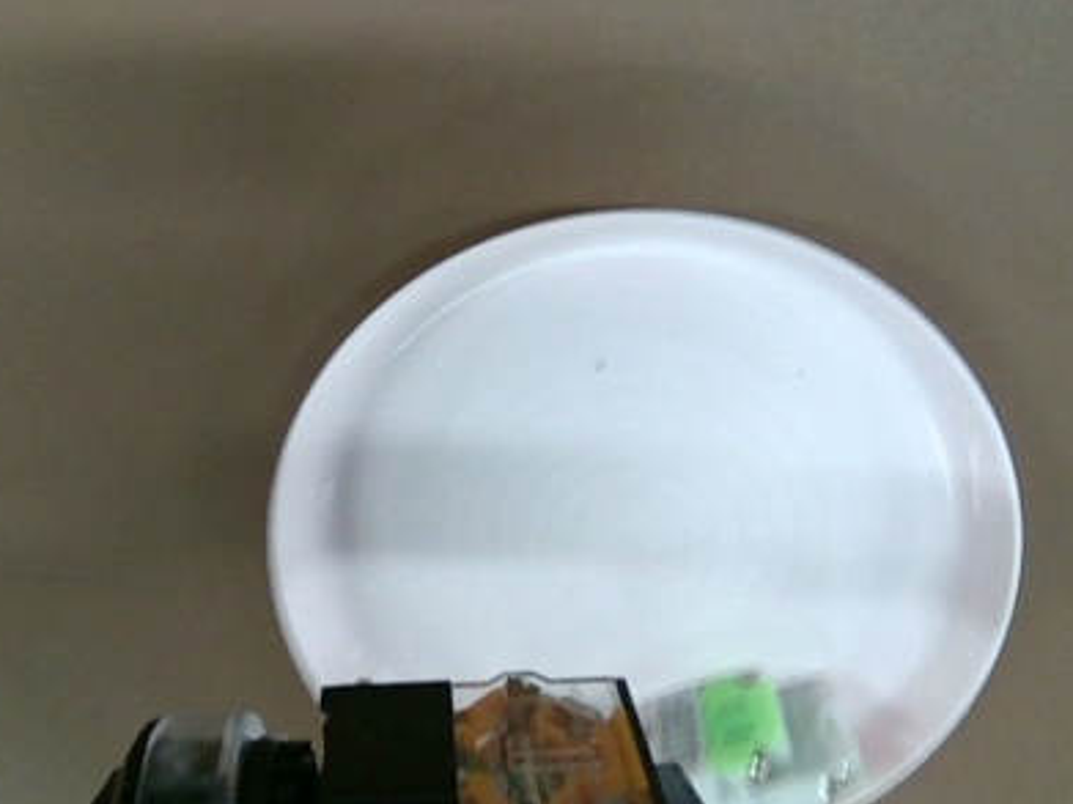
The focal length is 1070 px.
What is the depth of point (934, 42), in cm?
22.8
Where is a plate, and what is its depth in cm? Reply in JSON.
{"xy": [668, 451], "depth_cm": 26.9}
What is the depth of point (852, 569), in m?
0.274
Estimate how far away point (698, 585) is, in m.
0.281
